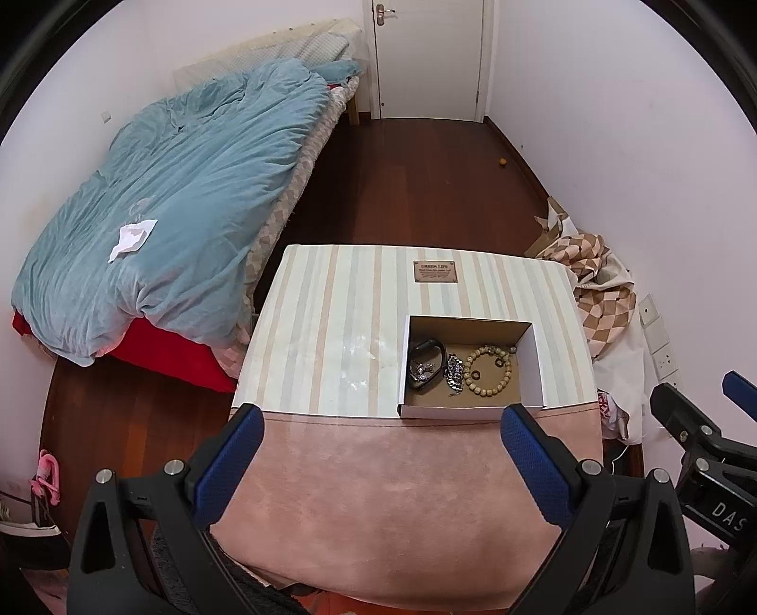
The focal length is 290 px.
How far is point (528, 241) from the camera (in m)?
1.171
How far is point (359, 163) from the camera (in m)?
1.551
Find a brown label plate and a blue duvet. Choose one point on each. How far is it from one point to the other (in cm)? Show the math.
Brown label plate: at (434, 272), depth ≈ 50.2 cm
Blue duvet: at (165, 213), depth ≈ 40.5 cm
Offset in the image plane ≈ 50.9 cm
Depth offset = 50.2 - 40.5 = 9.7 cm
Total distance = √(offset in the image plane² + depth offset²) = √(50.9² + 9.7²) = 51.8 cm
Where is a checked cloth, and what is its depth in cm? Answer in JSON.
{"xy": [601, 292], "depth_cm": 71.2}
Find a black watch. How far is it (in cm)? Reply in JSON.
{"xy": [429, 364], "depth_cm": 41.2}
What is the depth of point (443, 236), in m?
1.189
